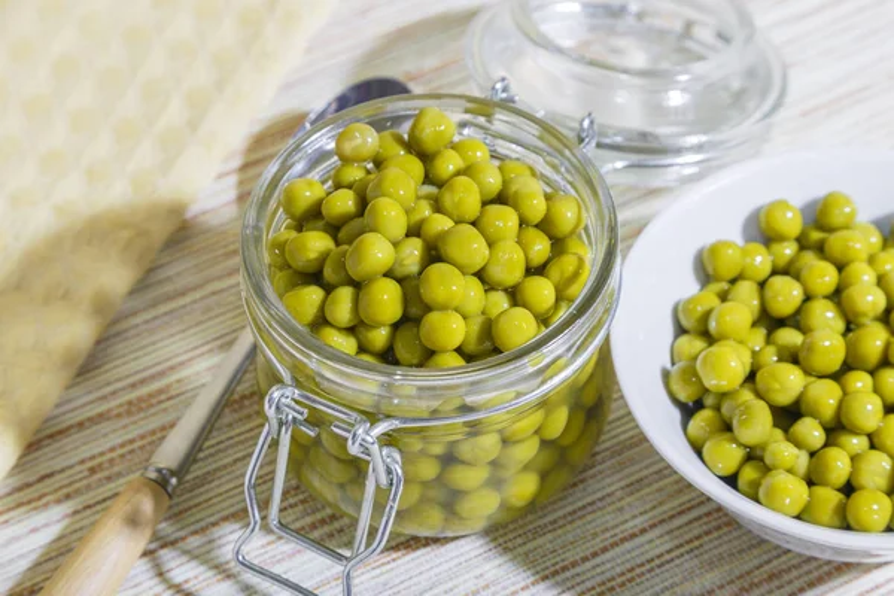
Prompt: the pile of green peas at x=440, y=307 how wide
Response: roughly 8.0 cm

Prompt: For a two-finger grasp, how wide is the jar rim at x=410, y=374?
Response: Looks like 8.6 cm.

Prompt: From this vantage point, how far off is the jar rim at x=410, y=374?
Response: 34.7 cm, roughly.

Prompt: 20 cm wide hole, the glass jar at x=468, y=406 pass or not
Response: Yes

Prompt: Let me check the distance from the jar rim at x=410, y=374 to the pile of green peas at x=440, y=307.
Response: My estimate is 2.1 cm.

